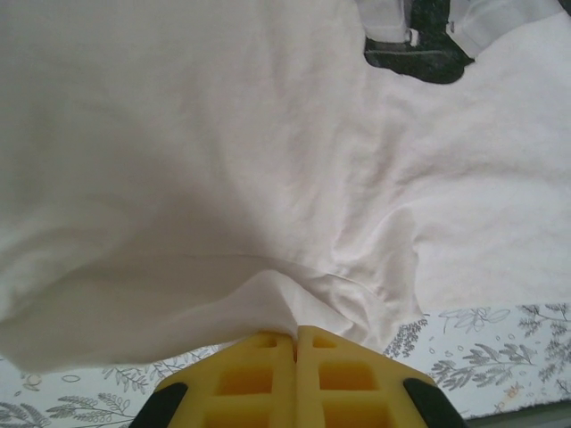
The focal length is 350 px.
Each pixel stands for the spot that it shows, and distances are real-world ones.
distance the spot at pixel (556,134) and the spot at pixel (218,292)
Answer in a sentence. distance from the spot at pixel (556,134) to the spot at pixel (218,292) is roughly 26.1cm
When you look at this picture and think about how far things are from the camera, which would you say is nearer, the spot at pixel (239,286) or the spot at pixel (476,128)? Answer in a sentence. When the spot at pixel (239,286) and the spot at pixel (476,128) are compared by distance to the camera, the closer is the spot at pixel (239,286).
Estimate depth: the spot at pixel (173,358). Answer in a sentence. Relative to the camera, the spot at pixel (173,358) sits at a depth of 19.1cm.
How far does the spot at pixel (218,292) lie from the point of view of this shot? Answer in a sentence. Judging by eye, the spot at pixel (218,292) is 18.8cm from the camera.
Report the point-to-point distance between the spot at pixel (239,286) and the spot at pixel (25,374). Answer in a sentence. The Euclidean distance from the spot at pixel (239,286) to the spot at pixel (25,374) measures 11.4cm.
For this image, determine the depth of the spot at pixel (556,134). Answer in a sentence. From the viewpoint of this photo, the spot at pixel (556,134) is 24.9cm away.
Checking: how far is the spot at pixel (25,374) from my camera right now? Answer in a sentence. The spot at pixel (25,374) lies at roughly 17.3cm from the camera.
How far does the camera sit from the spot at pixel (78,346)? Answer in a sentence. From where the picture was taken, the spot at pixel (78,346) is about 16.9cm away.
